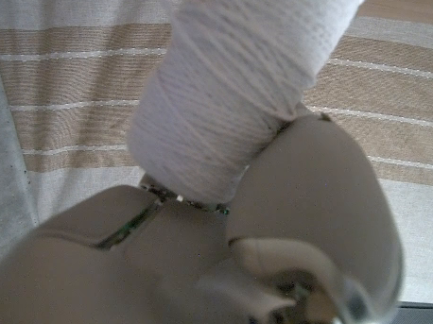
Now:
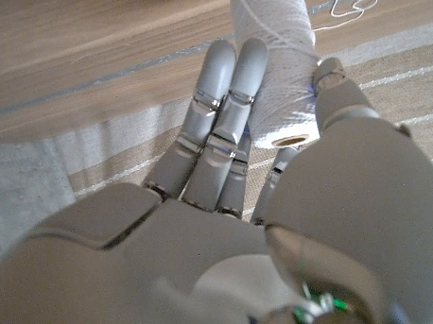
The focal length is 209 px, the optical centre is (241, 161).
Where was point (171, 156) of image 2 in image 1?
moved
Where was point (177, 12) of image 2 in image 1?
out of view
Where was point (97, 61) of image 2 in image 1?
out of view
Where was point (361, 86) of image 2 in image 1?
[347, 62]
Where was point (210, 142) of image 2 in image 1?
moved
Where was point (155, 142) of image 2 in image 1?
[112, 32]
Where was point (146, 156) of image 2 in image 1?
[98, 45]
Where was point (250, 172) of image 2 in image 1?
hidden
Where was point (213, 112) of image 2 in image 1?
moved
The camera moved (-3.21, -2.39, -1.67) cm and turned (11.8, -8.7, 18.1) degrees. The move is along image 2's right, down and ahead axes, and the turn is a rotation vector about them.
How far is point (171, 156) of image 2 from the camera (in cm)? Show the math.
Same point in image 1: it moved, so can't triangulate
Depth ≈ 9.9 cm
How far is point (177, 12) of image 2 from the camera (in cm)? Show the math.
Same point in image 1: out of view, so can't triangulate
Depth ≈ 19.8 cm
